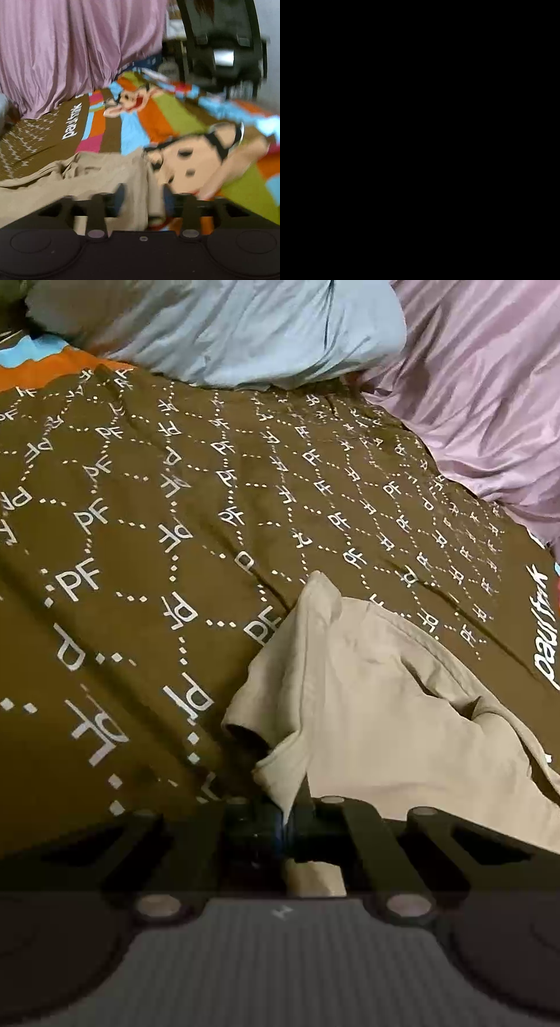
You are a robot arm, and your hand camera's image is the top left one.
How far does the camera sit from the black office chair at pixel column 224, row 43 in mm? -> ~681 mm
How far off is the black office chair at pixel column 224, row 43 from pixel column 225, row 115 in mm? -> ~583 mm
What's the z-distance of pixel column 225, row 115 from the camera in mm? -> ~407 mm
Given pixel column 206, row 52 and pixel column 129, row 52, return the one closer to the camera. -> Pixel column 206, row 52
